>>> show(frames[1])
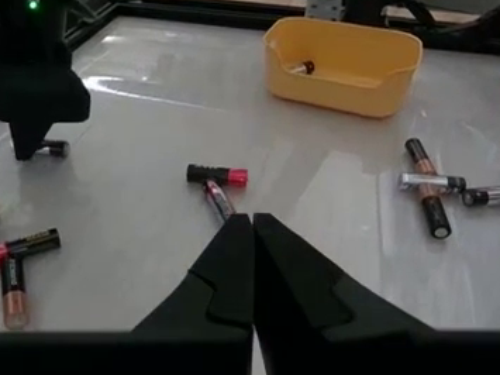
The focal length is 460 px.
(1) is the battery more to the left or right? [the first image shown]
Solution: Right
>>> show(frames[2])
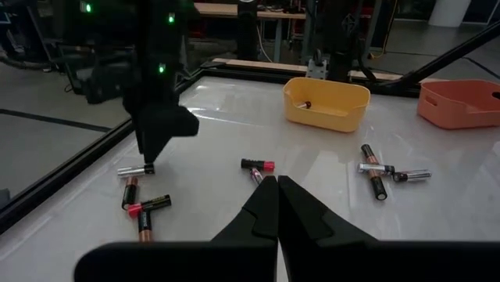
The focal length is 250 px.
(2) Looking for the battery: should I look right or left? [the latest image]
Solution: Right
